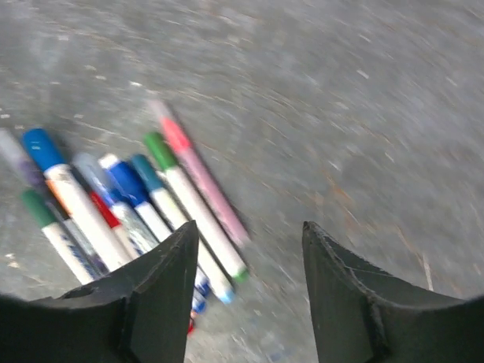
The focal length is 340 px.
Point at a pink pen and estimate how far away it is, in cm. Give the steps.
Position in the image: (175, 137)
Edges: (151, 100), (246, 243)
Size in the image = sqrt((246 - 151)**2 + (243 - 100)**2) = 172 px
Actual size ~ 12.5 cm
Depth = focal length * actual size / size in the image = 340 * 12.5 / 172 = 24.7 cm
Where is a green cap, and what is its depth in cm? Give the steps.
Position in the image: (154, 142)
Edges: (149, 133), (170, 167)
Size in the image = sqrt((170 - 149)**2 + (167 - 133)**2) = 40 px
Actual size ~ 2.8 cm
Depth = focal length * actual size / size in the image = 340 * 2.8 / 40 = 23.8 cm
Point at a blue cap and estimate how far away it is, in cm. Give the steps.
Position in the image: (36, 141)
Edges: (29, 130), (52, 166)
Size in the image = sqrt((52 - 29)**2 + (166 - 130)**2) = 43 px
Actual size ~ 3.0 cm
Depth = focal length * actual size / size in the image = 340 * 3.0 / 43 = 23.7 cm
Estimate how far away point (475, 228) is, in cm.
24.5
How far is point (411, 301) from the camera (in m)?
0.07
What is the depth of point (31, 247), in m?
0.25
